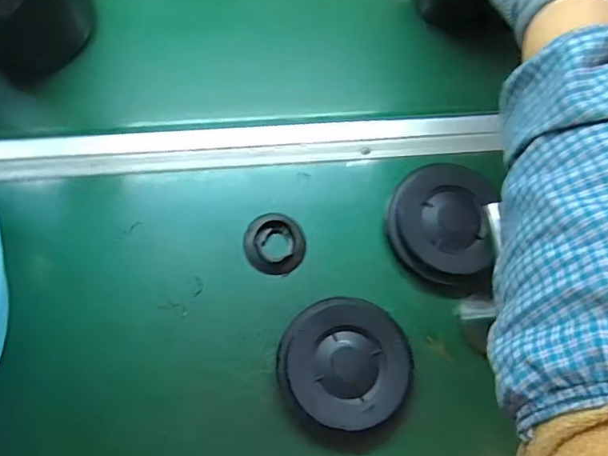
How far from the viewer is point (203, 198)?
0.48m

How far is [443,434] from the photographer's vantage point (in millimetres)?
452

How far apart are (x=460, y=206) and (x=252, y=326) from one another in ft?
0.76

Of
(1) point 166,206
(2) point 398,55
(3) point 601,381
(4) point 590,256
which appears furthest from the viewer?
(2) point 398,55

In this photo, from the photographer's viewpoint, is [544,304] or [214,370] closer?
[544,304]

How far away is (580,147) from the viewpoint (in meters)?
0.27

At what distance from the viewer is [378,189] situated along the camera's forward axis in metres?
0.50

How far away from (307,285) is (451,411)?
0.18 meters

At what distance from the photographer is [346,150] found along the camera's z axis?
20.71 inches

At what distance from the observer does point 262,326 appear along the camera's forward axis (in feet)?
1.47

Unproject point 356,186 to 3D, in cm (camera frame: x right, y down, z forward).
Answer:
(5.2, -4.2, 50.5)

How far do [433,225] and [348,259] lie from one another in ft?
0.29

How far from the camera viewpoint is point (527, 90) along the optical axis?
12.50 inches

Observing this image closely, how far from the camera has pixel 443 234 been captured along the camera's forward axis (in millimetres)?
480

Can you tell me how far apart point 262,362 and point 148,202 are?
193 mm

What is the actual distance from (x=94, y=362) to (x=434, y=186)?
0.36m

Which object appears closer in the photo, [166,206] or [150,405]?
[150,405]

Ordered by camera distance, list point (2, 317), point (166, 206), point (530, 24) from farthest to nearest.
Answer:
1. point (166, 206)
2. point (2, 317)
3. point (530, 24)

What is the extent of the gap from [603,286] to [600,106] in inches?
4.26

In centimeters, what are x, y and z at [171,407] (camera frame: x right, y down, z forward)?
(-12.1, 16.4, 42.9)

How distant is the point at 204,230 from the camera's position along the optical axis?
1.564 feet

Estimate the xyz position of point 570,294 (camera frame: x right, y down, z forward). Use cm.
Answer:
(12.3, 3.1, 23.4)

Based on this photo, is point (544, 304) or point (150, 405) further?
point (150, 405)
